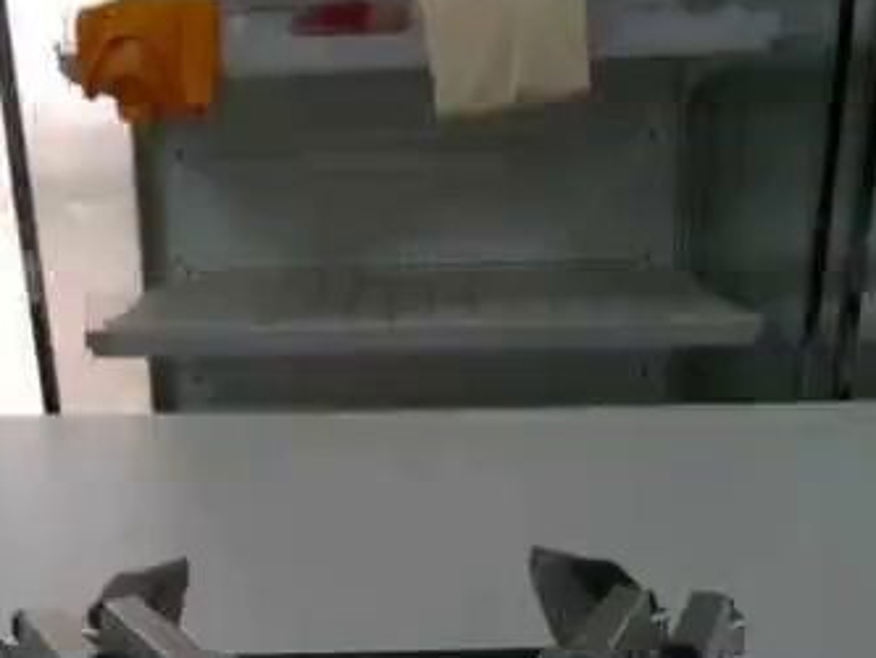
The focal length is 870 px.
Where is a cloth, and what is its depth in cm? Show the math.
Pixel: (501, 22)
Edges: (429, 52), (585, 32)
Size in pixels = √((585 − 429)² + (52 − 32)²) = 157 px
True size ≈ 18.7 cm
Distance from the camera = focal length × true size / size in pixels = 870 × 18.7 / 157 = 103.6 cm
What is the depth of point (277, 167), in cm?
146.9
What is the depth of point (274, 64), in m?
1.098
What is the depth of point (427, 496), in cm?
48.7
